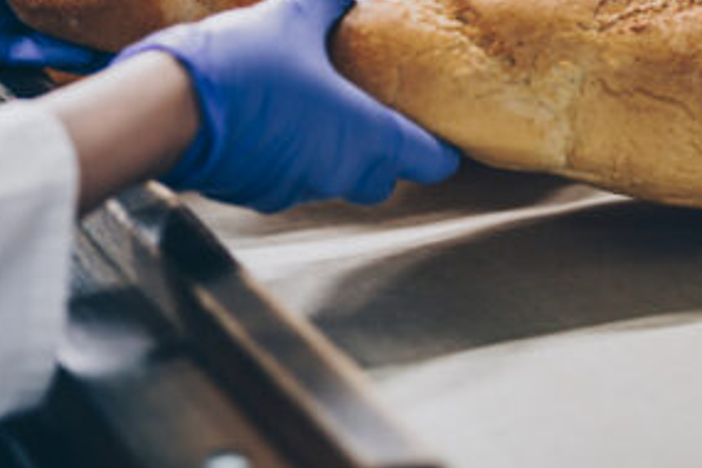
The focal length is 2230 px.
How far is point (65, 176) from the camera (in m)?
1.01
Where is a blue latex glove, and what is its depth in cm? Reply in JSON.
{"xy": [289, 107], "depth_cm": 107.5}
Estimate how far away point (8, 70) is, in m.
1.28
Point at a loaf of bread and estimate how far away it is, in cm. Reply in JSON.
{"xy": [641, 87], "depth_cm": 115.0}
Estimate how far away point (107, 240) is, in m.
1.11
